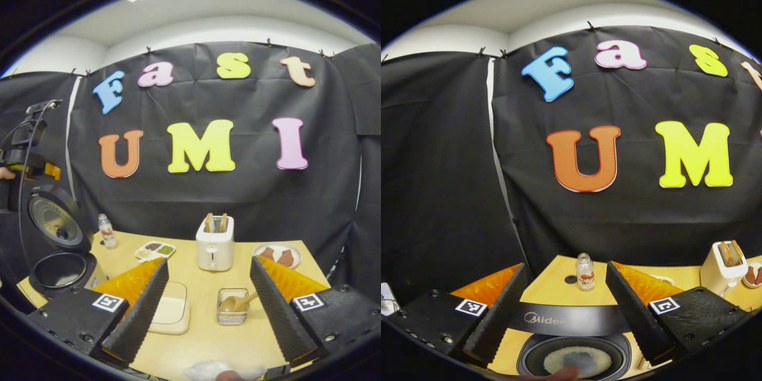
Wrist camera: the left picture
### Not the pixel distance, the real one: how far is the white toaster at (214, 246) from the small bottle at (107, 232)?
0.532m

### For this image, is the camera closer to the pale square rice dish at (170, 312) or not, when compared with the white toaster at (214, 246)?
yes

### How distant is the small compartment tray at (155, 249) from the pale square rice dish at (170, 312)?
0.394m

